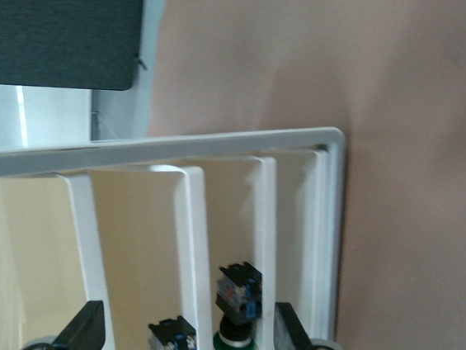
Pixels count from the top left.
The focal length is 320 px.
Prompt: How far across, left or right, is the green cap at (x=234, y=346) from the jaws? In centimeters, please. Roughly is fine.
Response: Right by 3 cm

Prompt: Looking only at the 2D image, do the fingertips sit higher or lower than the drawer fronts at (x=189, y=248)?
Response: Lower

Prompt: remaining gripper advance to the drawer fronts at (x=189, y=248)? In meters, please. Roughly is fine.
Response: Approximately 0.05 m

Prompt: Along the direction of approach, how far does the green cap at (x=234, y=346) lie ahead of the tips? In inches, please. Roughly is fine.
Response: Approximately 4 in

